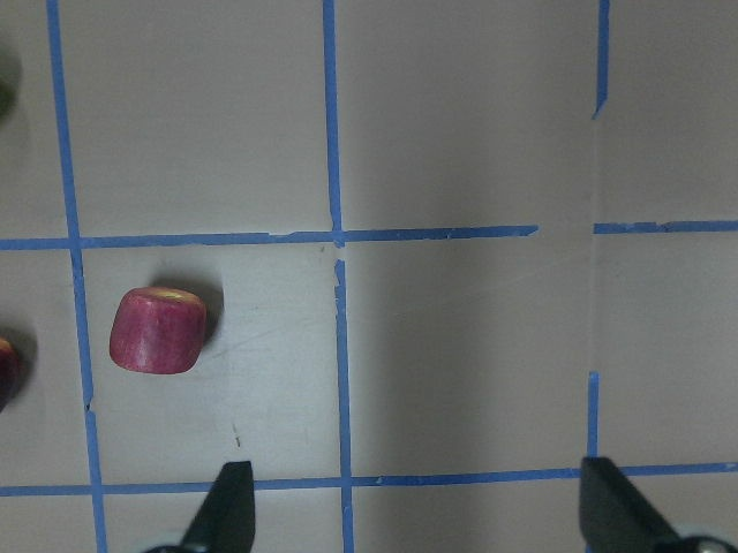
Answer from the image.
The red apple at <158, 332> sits 44 cm from the camera.
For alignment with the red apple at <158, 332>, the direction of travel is left.
